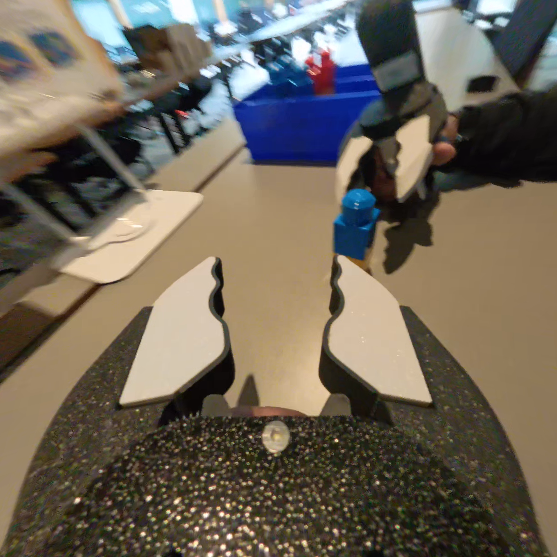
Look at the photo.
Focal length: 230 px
> The blue bin @ (301, 126) and the point at (161, 244): distance?
31.0 centimetres.
> The point at (267, 81) and the point at (186, 200): distance?
31.5 centimetres.
> The point at (392, 187) and the point at (176, 103): distance?
215.9 centimetres.
> The point at (318, 390) and the point at (208, 55): distance?
321.6 centimetres.
> camera distance: the blue bin @ (301, 126) less than the point at (267, 81)? True or false?
True.
